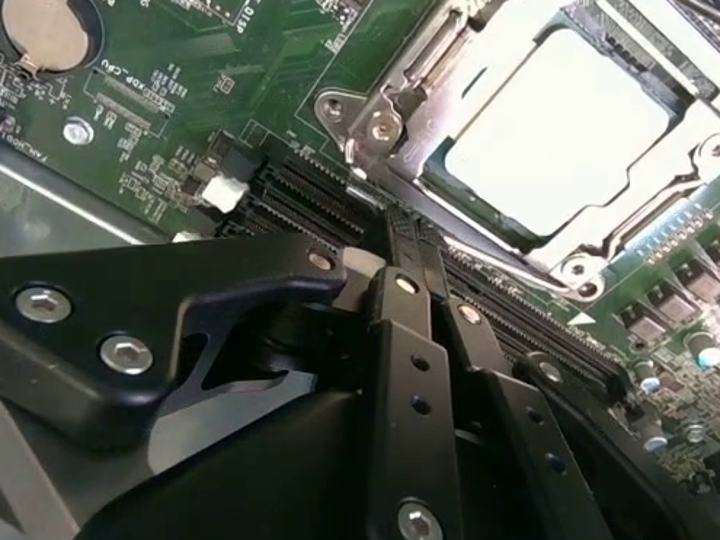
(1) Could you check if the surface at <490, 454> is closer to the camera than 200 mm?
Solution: yes
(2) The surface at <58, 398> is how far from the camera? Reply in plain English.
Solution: Maybe 66 mm.
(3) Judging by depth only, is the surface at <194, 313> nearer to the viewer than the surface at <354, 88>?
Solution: yes
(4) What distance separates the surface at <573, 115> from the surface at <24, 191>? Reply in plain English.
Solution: Somewhere around 145 mm.
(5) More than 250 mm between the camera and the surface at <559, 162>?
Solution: no
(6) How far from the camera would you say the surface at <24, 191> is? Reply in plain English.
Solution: Somewhere near 157 mm.
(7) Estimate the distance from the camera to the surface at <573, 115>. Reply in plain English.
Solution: Estimated at 137 mm.
